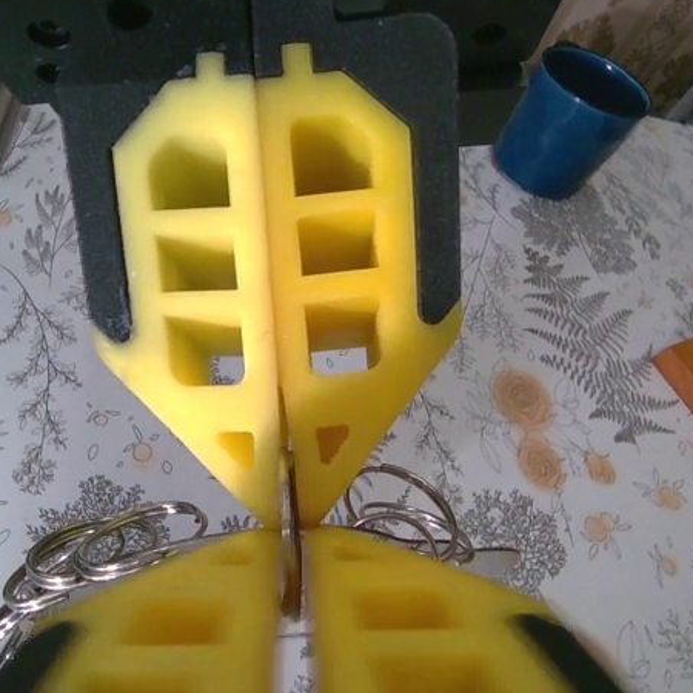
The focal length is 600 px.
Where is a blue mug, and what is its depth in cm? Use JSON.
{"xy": [581, 103], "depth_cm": 41.6}
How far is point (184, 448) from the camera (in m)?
0.291
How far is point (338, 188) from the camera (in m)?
0.092
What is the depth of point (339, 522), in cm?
28.9
